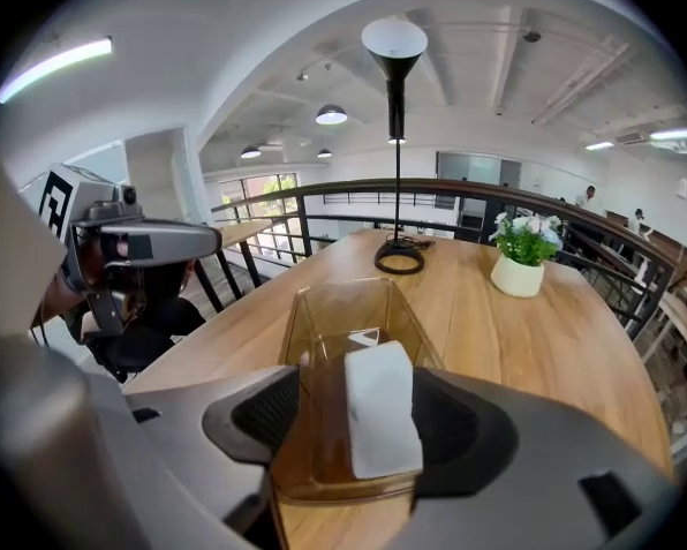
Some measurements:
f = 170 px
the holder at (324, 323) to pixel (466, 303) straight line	289 millimetres
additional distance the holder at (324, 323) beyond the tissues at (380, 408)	161 millimetres
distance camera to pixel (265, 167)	4867 millimetres
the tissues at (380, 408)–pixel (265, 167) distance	6416 millimetres
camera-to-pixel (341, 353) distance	248 millimetres
